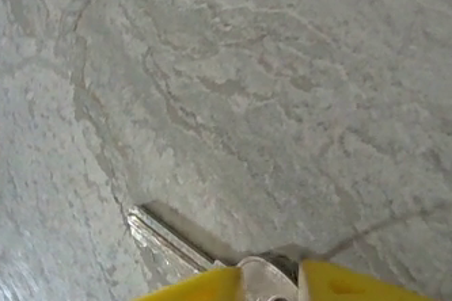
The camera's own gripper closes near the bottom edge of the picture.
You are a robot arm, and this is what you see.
side shift to align with the key at [170, 243] ... Left 1 inch
